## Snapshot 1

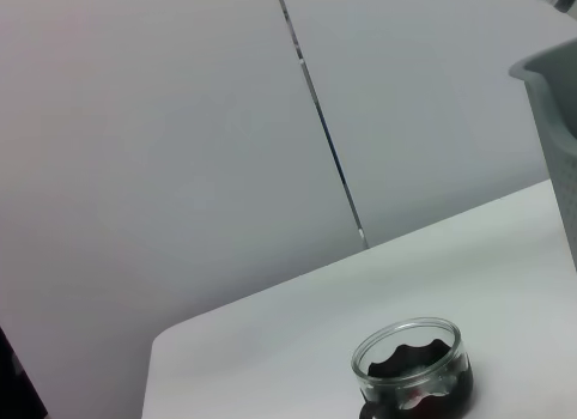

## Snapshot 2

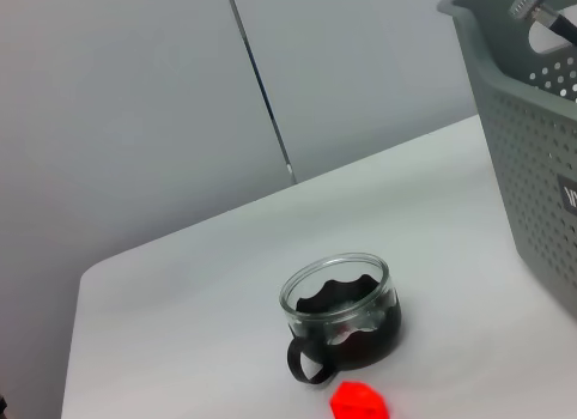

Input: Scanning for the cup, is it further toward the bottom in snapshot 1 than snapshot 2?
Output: Yes
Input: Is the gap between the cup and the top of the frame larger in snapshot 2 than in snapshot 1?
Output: No
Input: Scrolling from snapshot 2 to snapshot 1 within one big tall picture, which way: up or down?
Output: Up
